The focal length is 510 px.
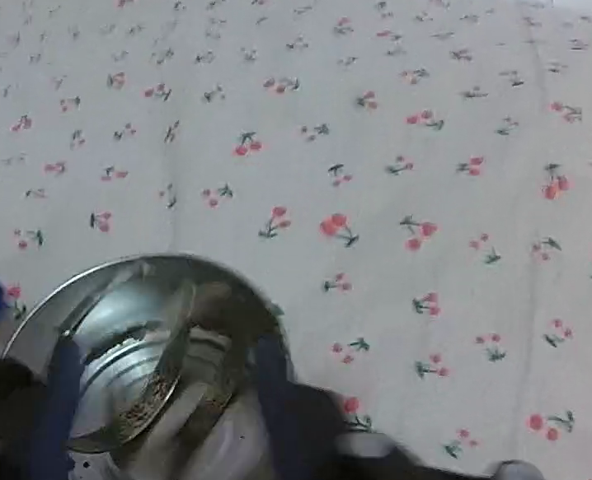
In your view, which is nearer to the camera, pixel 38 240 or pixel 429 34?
pixel 38 240

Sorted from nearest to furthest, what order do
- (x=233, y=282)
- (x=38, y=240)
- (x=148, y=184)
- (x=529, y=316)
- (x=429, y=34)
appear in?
1. (x=233, y=282)
2. (x=529, y=316)
3. (x=38, y=240)
4. (x=148, y=184)
5. (x=429, y=34)

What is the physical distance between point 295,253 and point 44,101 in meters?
0.202

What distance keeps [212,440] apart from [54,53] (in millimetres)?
309

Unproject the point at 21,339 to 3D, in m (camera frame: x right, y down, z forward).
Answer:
(-0.091, 0.035, 0.151)

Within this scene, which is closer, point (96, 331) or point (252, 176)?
point (96, 331)

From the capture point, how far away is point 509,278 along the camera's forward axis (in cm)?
19.9

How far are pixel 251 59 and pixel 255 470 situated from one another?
223 millimetres

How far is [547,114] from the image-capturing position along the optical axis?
0.764ft

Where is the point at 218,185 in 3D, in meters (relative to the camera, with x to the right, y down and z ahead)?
(-0.036, -0.026, 0.237)

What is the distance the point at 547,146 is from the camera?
224 millimetres

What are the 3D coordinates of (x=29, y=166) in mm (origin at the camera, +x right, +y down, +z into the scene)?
(-145, -41, 249)

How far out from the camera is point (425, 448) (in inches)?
6.43

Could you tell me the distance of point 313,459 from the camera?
0.269 feet

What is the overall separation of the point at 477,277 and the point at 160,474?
0.470ft

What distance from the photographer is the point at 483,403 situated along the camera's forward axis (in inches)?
6.71

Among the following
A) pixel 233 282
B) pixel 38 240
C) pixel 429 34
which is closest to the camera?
pixel 233 282

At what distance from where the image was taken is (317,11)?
313 millimetres

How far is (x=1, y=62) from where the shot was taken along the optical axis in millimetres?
333

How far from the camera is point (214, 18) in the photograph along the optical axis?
32.3 centimetres

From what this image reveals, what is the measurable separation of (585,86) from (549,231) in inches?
3.90

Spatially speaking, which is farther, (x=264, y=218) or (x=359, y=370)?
(x=264, y=218)

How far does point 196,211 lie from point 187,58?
119 millimetres
